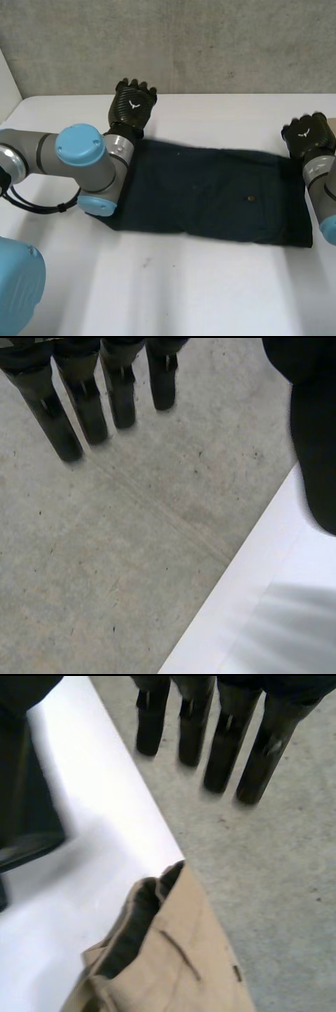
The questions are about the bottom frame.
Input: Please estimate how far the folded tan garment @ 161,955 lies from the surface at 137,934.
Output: approximately 72 millimeters
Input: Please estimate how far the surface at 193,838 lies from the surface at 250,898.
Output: approximately 180 millimeters
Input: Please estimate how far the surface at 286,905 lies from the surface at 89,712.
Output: approximately 539 millimeters
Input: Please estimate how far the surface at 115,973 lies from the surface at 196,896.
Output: approximately 98 millimeters
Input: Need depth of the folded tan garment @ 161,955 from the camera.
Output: approximately 186 millimeters
